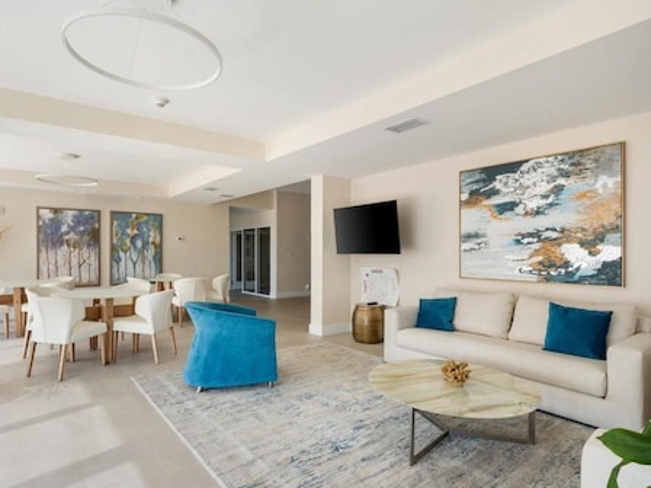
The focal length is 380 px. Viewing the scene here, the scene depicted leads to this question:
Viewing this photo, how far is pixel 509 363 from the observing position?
3291 mm

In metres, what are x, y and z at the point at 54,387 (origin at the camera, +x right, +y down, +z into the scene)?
(-2.58, 1.36, 3.38)

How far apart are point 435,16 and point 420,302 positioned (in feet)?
9.48

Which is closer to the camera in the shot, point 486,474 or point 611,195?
point 486,474

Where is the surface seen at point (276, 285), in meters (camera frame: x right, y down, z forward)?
(-1.31, 1.10, 9.76)

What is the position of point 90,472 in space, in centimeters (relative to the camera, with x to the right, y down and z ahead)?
(-139, 135, 211)

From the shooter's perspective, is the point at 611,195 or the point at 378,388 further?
the point at 611,195

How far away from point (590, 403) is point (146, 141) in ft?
14.8

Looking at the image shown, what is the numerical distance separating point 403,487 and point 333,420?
851 millimetres

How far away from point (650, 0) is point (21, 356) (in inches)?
248

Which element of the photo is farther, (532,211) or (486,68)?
(532,211)

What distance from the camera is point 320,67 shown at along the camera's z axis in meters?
2.83

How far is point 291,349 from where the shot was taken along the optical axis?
16.0 feet

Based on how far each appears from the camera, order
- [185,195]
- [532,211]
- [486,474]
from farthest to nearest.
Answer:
[185,195] > [532,211] > [486,474]

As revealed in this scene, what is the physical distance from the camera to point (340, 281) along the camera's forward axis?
19.4 feet

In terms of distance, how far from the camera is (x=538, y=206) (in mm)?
3973

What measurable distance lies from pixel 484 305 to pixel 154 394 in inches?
132

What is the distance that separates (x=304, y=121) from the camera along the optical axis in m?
3.99

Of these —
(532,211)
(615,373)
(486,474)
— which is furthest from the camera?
(532,211)

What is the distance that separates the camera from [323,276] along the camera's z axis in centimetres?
567

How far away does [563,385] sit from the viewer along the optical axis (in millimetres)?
2992

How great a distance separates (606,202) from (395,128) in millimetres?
2005

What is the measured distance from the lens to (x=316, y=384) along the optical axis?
11.8 ft
